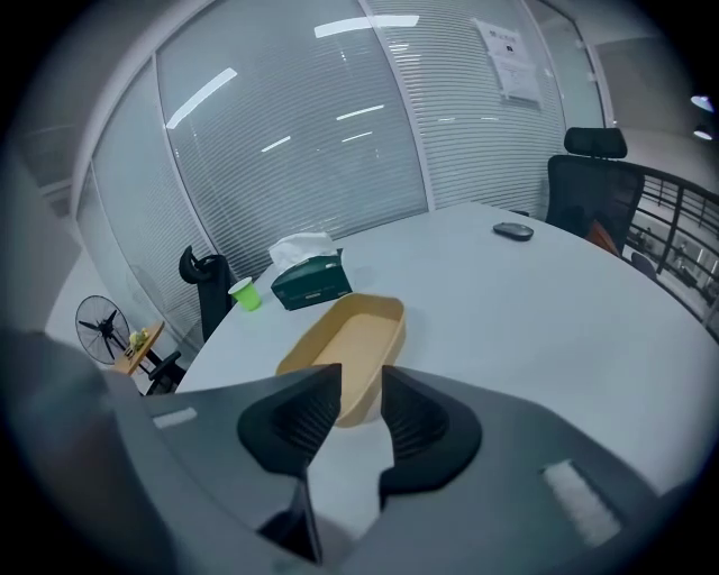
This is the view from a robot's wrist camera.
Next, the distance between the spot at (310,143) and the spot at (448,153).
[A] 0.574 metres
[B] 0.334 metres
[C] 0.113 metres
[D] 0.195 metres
A

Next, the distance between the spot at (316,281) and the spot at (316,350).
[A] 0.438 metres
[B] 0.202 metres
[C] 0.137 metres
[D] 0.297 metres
C

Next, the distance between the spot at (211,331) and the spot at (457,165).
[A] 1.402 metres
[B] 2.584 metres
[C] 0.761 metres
A

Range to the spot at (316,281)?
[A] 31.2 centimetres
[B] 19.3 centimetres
A

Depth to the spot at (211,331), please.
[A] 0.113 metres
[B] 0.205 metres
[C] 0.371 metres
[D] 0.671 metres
D

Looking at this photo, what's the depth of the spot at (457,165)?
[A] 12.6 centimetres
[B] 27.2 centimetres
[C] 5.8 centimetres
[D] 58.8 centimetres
D

